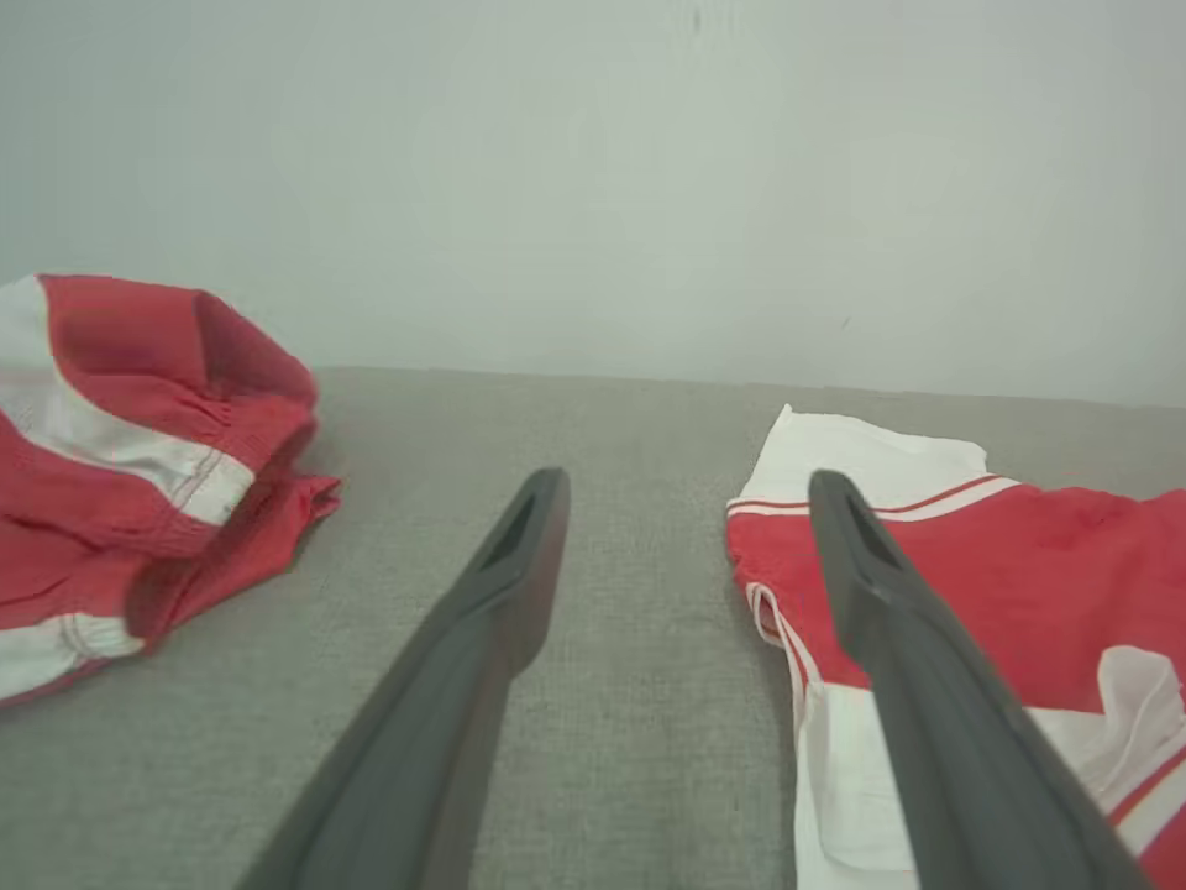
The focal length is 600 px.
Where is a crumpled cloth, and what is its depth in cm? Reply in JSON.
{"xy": [84, 496], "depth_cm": 19.0}
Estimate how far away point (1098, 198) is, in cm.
58.0
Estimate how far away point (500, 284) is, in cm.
57.2
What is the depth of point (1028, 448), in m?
0.39
